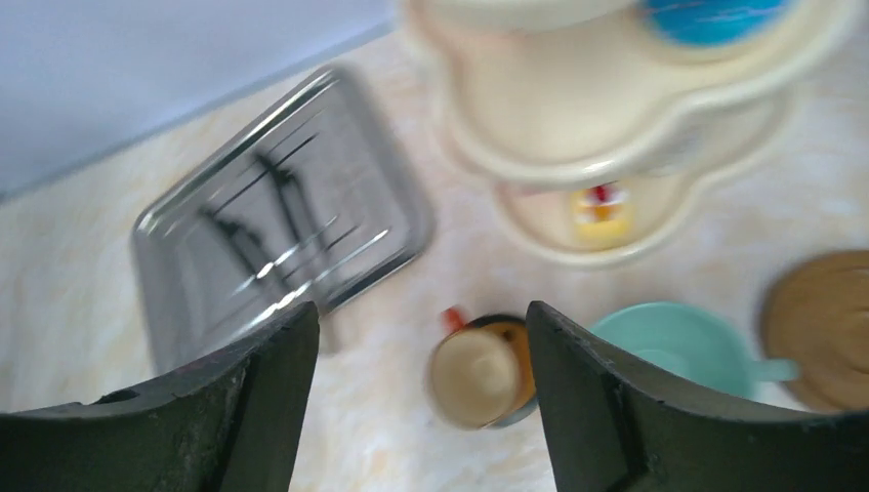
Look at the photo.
If I push the round coaster at <816, 308> from its right side, will it move away from the centre or toward the centre of the photo?
(A) away from the centre (B) toward the centre
Answer:
B
To slide the round coaster at <816, 308> away from the centre of the photo, which side of it should I push, left or right?
(A) right (B) left
Answer:
B
